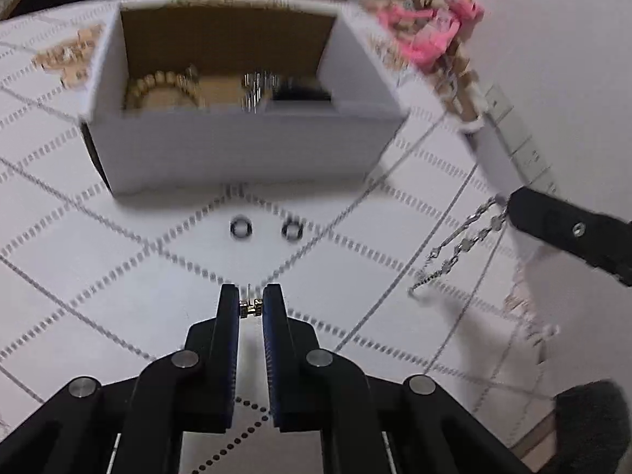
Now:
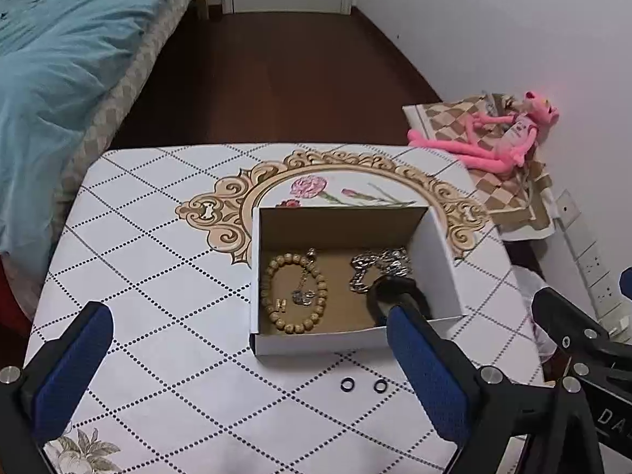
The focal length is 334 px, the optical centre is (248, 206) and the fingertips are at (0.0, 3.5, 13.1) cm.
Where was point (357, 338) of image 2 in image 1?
[242, 127]
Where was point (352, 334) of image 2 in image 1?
[233, 114]
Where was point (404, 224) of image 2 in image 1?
[310, 42]
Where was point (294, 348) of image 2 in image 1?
[161, 171]
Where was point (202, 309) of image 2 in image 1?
[44, 149]
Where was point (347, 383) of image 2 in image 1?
[241, 227]
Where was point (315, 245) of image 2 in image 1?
[195, 63]
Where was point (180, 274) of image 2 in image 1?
[25, 118]
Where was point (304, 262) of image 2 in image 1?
[181, 83]
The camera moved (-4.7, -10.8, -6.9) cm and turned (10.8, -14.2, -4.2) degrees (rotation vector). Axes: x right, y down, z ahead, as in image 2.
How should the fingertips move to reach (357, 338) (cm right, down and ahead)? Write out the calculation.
Match in image 1: (242, 127)
Lens distortion: too large to triangulate
Estimated depth: about 24.1 cm
Right of the camera: about 8.7 cm
Down from the camera: about 10.5 cm
Offset = (right, down, depth) - fingertips = (8.7, 10.5, 24.1) - (0.0, 3.5, 13.1) = (8.7, 7.0, 11.0) cm
Would the fingertips close on that exact spot? no
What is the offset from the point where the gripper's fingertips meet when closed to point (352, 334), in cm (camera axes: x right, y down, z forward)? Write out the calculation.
Match in image 1: (233, 114)
Lens distortion: too large to triangulate
Estimated depth: about 23.0 cm
Right of the camera: about 7.8 cm
Down from the camera: about 9.6 cm
Offset = (right, down, depth) - fingertips = (7.8, 9.6, 23.0) - (0.0, 3.5, 13.1) = (7.8, 6.1, 9.9) cm
Would the fingertips close on that exact spot? no
